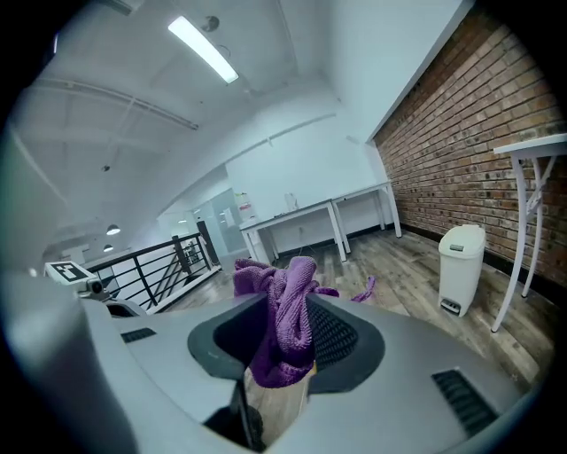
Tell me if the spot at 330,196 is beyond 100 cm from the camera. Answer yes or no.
Yes.
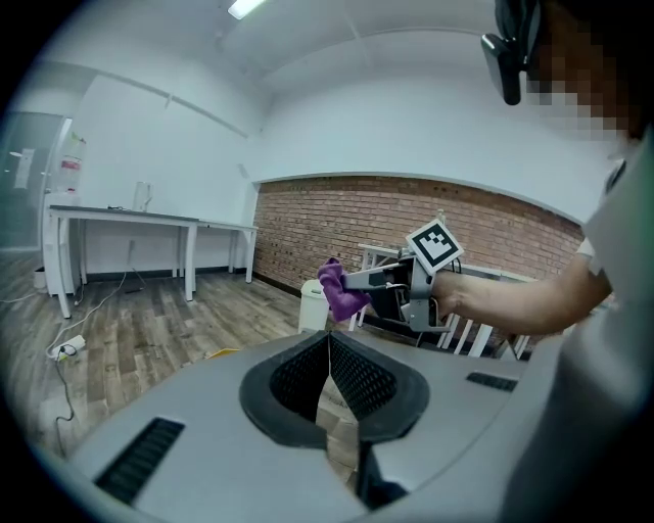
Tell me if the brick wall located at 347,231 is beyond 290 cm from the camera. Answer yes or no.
No.
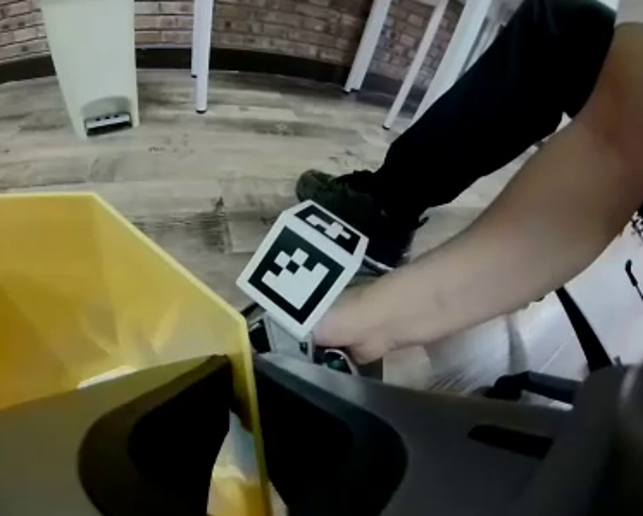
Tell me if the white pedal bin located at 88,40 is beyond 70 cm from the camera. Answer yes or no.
No.
